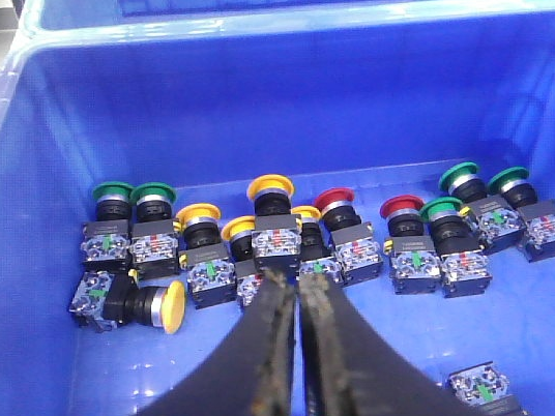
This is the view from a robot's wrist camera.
How far are the surface at (502, 343) and the surface at (39, 329) from each other? Tell me briefly.
Answer:
Roughly 12.4 in.
How far are the surface at (401, 409) and the surface at (70, 169) from each other? Tell me briefly.
Answer:
Roughly 15.2 in.
How far are the surface at (465, 20) and the surface at (179, 122) from each other? Tell me briefly.
Answer:
Roughly 9.1 in.
Which one is deeper in the image, the surface at (39, 329) or the surface at (70, 169)? Answer in a sentence.
Answer:
It's the surface at (70, 169).
